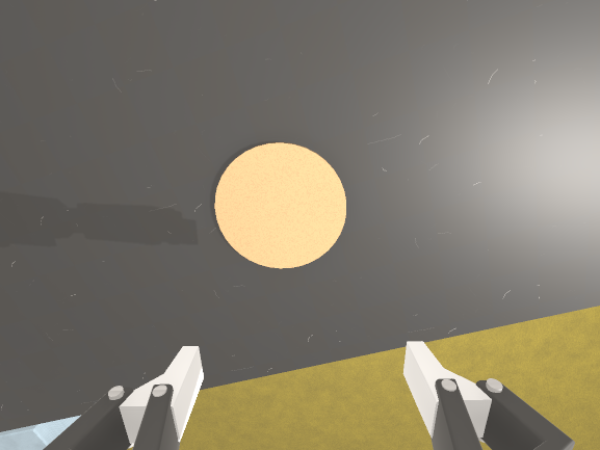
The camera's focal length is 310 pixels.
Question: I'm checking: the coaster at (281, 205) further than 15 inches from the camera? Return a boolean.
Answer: False

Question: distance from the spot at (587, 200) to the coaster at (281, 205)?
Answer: 8.4 inches.

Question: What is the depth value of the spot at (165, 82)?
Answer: 7.6 inches.

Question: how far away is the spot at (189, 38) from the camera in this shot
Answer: 7.3 inches.

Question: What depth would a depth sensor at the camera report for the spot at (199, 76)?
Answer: 7.6 inches.

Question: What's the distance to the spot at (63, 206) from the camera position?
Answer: 8.8 inches.

